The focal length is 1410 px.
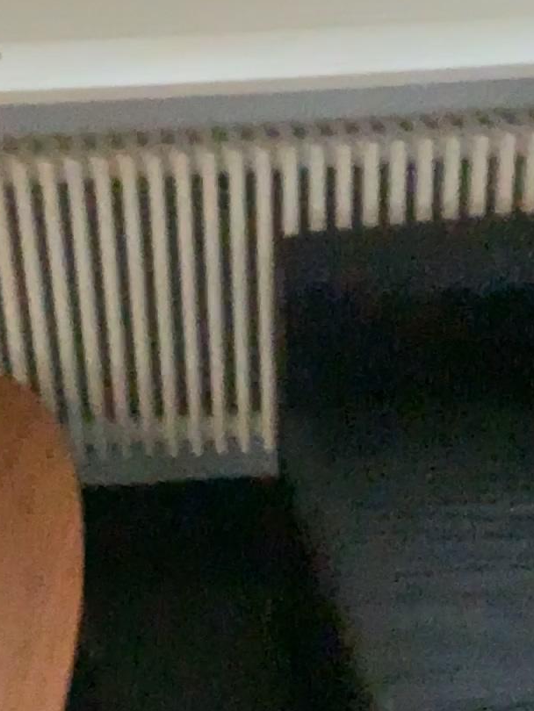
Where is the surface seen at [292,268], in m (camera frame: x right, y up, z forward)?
(0.04, 0.14, 2.24)

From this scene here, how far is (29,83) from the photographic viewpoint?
2.36 m

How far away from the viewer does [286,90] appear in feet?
7.55

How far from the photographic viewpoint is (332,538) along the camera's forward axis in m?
2.00

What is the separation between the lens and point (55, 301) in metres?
2.58

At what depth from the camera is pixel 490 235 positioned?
2.35 metres

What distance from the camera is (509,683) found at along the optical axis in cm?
166

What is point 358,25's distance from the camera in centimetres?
253

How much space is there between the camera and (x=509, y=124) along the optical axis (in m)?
2.46

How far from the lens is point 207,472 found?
275 cm
